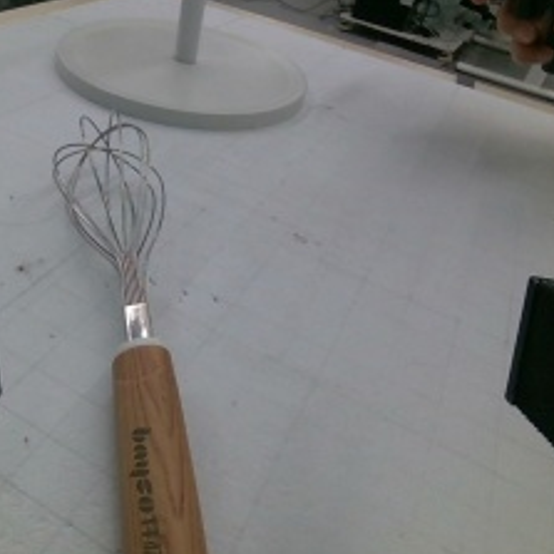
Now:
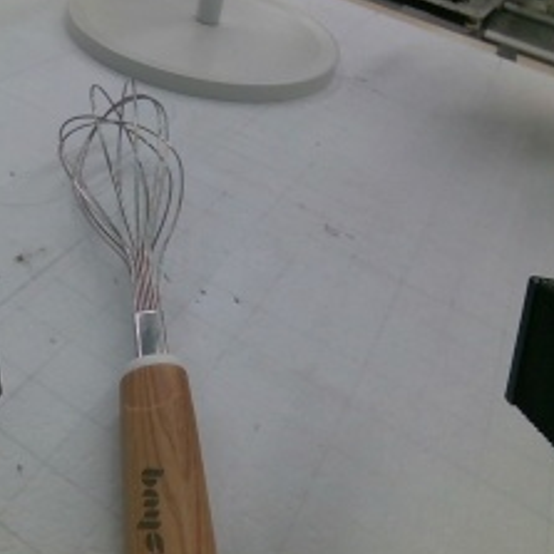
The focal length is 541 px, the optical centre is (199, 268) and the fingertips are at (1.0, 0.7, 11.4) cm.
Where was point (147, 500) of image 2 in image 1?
[137, 453]
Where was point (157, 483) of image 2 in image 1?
[146, 439]
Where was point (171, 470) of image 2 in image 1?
[158, 428]
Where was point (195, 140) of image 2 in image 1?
[175, 164]
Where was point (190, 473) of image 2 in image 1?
[173, 431]
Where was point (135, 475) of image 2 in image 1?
[126, 436]
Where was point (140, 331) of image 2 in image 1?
[129, 322]
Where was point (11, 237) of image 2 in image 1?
[12, 250]
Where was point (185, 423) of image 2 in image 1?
[168, 392]
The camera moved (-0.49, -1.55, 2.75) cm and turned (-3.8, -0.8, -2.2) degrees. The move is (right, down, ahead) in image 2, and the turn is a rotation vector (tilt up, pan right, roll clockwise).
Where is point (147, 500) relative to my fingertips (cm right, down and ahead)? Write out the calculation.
In image 1: (137, 453)
Lens distortion: small
Corrected for the turn = (137, 453) rotated by (3.8, 0.8, 2.2) degrees = (140, 411)
Disparity in y = 411 - 500 = -89 px
Pixels from centre = 411 - 268 = 143 px
Depth = (focal length · move down - pixels from centre · move ahead) / disparity = (541 · (-1.55) - 143 · 2.75) / (-89) = (-838.55 - 393.25) / (-89) = -1231.8 / (-89) = 13.8 cm
Right of the camera = (x - centre x) · depth / focal length = (147 - 199) · 13.8 / 541 = -1.3 cm
Down from the camera = (y - centre y) · depth / focal length = (500 - 268) · 13.8 / 541 = 5.9 cm
From the fingertips = (right, down, depth) - fingertips = (-1.3, 5.9, 13.8) - (1.0, 0.7, 11.4) = (-2.3, 5.2, 2.4) cm
Between the fingers? no
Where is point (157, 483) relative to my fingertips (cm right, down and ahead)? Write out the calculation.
In image 1: (146, 439)
Lens distortion: small
Corrected for the turn = (146, 439) rotated by (3.8, 0.8, 2.2) degrees = (149, 398)
Disparity in y = 398 - 483 = -85 px
Pixels from centre = 398 - 268 = 130 px
Depth = (focal length · move down - pixels from centre · move ahead) / disparity = (541 · (-1.55) - 130 · 2.75) / (-85) = (-838.55 - 357.5) / (-85) = -1196.05 / (-85) = 14.1 cm
Right of the camera = (x - centre x) · depth / focal length = (157 - 199) · 14.1 / 541 = -1.1 cm
Down from the camera = (y - centre y) · depth / focal length = (483 - 268) · 14.1 / 541 = 5.6 cm
From the fingertips = (right, down, depth) - fingertips = (-1.1, 5.6, 14.1) - (1.0, 0.7, 11.4) = (-2.1, 4.9, 2.7) cm
Between the fingers? no
